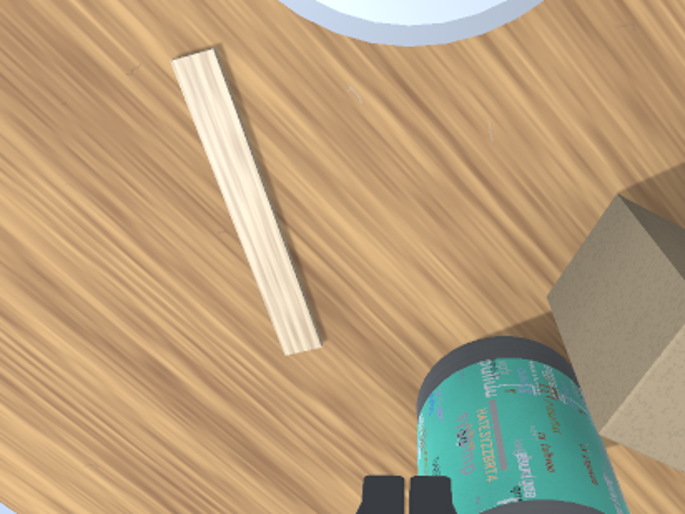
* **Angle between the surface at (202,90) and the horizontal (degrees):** 0
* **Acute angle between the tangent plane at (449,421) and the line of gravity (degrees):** 0
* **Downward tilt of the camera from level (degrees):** 64
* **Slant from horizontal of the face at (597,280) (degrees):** 90
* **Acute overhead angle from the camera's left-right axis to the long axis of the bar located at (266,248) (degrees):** 73
